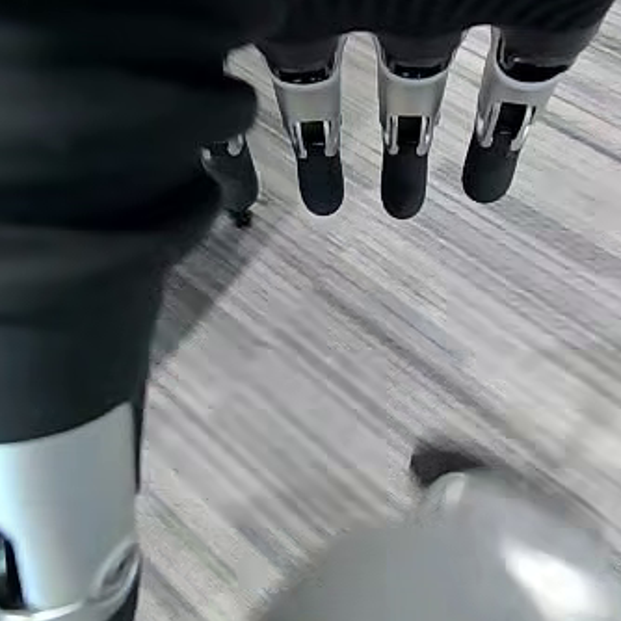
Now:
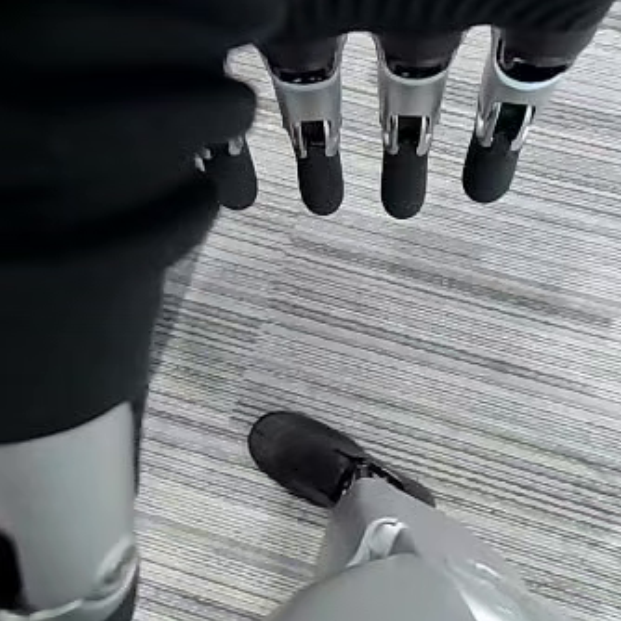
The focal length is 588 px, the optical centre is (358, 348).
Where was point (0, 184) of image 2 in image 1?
on the gripper
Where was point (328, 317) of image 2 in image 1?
[339, 379]
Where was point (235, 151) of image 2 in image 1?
on the gripper
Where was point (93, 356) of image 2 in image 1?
on the gripper
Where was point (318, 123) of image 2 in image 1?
on the gripper
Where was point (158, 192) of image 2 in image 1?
on the gripper
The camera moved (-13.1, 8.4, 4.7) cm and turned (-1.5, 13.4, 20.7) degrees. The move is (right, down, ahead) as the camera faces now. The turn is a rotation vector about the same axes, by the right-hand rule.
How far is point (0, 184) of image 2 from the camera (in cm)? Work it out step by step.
Same point in image 1: it moves with the camera, so can't triangulate
Estimated depth ≈ 5.3 cm
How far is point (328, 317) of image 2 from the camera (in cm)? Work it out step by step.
Same point in image 1: (339, 379)
Lens distortion: small
Without the rotation = (339, 379) rotated by (1.5, -13.4, -20.7) degrees = (211, 395)
Parallax in x = 211 − 328 = -117 px
Pixels from centre = 211 − 358 = -147 px
Depth = (focal length × move right − pixels from centre × move ahead) / parallax = (588 × (-13.1) − (-147) × 4.7) / (-117) = (-7702.8 − (-690.9)) / (-117) = -7011.9 / (-117) = 59.9 cm
